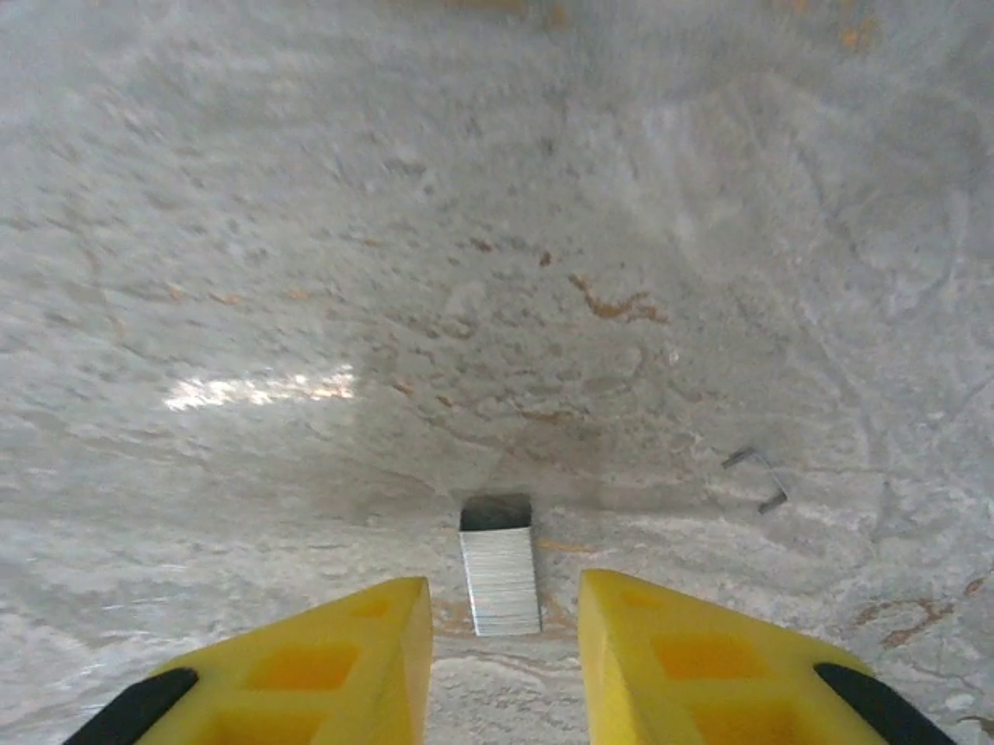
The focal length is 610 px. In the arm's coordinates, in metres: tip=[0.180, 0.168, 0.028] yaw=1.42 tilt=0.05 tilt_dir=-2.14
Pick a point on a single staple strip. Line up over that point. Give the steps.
Single staple strip: pixel (500, 578)
Spot straight below the gripper: (509, 535)
Error right in the picture ≈ -0.001 m
Error up in the picture ≈ -0.010 m
Picture right, in the arm's axes = (cos(yaw), sin(yaw)) = (cos(1.42), sin(1.42)) = (0.150, 0.989)
Picture up, in the arm's axes = (-sin(yaw), cos(yaw)) = (-0.989, 0.150)
Move = error right × picture right + error up × picture up = -0.001 × (0.150, 0.989) + (-0.010) × (-0.989, 0.150) = (0.010, -0.002) m
Target = tip + move = (0.180, 0.168) + (0.010, -0.002) = (0.190, 0.166) m
Length of the move = √(0.010² + (-0.002)²) = 0.010 m
Lined up already (within 0.02 m)? 0.010 < 0.02, so yes
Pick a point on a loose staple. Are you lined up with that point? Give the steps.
Loose staple: pixel (774, 503)
Spot straight below the gripper: (509, 535)
Error right in the picture ≈ 0.047 m
Error up in the picture ≈ 0.005 m
Picture right, in the arm's axes = (cos(yaw), sin(yaw)) = (cos(1.42), sin(1.42)) = (0.150, 0.989)
Picture up, in the arm's axes = (-sin(yaw), cos(yaw)) = (-0.989, 0.150)
Move = error right × picture right + error up × picture up = 0.047 × (0.150, 0.989) + 0.005 × (-0.989, 0.150) = (0.002, 0.047) m
Target = tip + move = (0.180, 0.168) + (0.002, 0.047) = (0.182, 0.215) m
Length of the move = √(0.002² + 0.047²) = 0.047 m
Lined up (within 0.02 m)? 0.047 ≥ 0.02, so no
